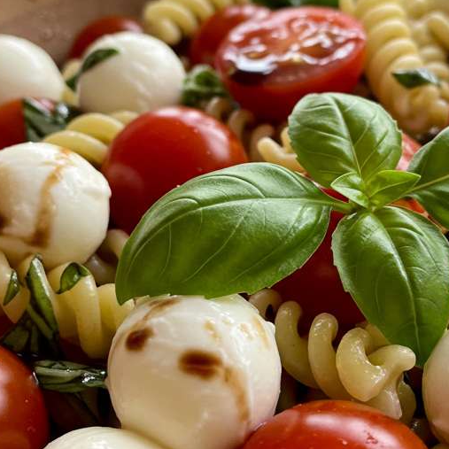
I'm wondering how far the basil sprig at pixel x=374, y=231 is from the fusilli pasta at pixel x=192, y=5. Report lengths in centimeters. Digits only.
12.0
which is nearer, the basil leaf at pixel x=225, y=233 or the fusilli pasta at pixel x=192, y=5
basil leaf
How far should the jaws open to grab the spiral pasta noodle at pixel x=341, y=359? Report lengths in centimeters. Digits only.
1.0
